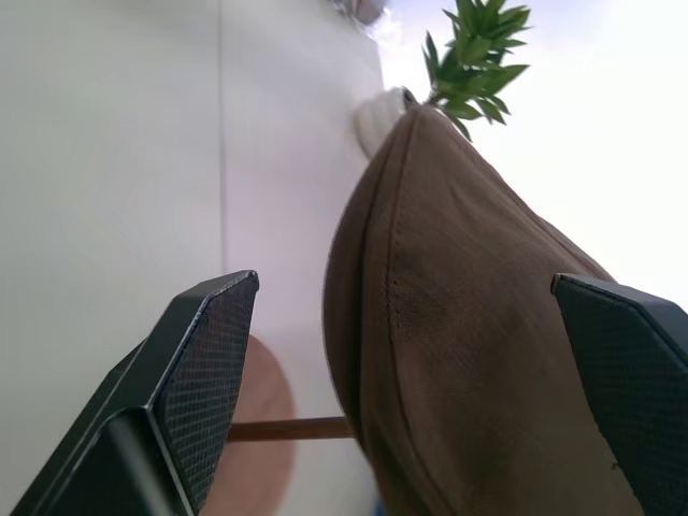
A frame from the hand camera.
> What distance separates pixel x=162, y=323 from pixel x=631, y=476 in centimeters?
about 8.6 cm
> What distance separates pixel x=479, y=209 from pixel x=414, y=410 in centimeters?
about 6.2 cm
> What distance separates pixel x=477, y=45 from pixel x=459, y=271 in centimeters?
about 62.3 cm
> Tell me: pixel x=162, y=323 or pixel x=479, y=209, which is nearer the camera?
pixel x=162, y=323
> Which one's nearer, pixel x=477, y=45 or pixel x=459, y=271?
pixel x=459, y=271
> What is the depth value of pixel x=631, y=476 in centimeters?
about 7.5 cm
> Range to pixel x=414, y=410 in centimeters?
about 9.9 cm
